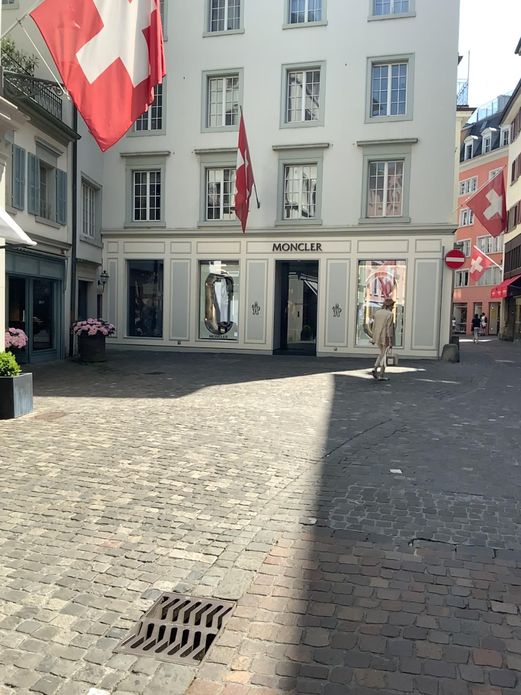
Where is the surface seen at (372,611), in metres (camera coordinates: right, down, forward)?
(0.51, 1.22, 2.67)

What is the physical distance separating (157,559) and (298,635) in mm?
1047

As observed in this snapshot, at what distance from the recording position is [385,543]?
136 inches

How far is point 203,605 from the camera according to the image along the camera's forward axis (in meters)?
2.76

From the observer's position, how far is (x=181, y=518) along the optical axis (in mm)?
3811

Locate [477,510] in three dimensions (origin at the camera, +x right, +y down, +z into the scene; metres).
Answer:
(1.46, 1.12, 3.93)

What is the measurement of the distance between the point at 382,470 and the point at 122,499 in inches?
85.8

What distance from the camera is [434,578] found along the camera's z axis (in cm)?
299

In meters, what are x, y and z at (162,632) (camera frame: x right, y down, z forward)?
(-0.44, 1.27, 2.56)

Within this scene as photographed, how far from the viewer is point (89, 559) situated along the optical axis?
125 inches

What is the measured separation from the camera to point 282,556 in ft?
10.7

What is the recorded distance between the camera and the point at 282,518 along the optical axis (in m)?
3.84

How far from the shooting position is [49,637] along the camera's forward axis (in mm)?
2439

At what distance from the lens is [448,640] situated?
2420mm
